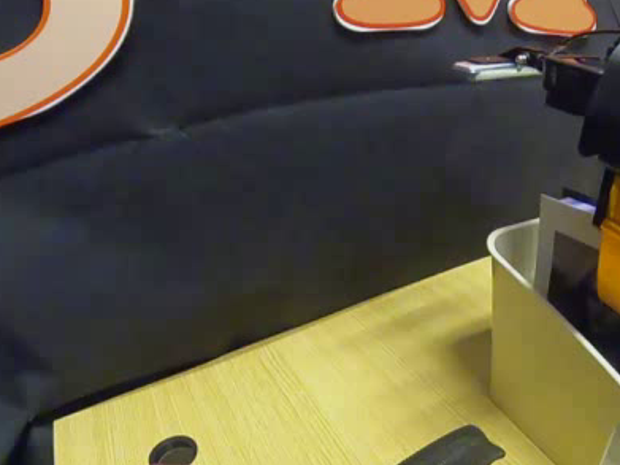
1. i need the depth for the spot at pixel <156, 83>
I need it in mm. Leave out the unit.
426
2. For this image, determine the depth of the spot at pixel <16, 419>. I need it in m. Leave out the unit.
0.514
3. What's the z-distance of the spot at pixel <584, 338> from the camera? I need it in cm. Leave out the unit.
33.4
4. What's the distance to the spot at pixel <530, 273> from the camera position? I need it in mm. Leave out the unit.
462
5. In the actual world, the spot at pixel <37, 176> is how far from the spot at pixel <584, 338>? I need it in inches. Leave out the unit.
19.2
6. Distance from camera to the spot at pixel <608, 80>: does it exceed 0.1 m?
yes
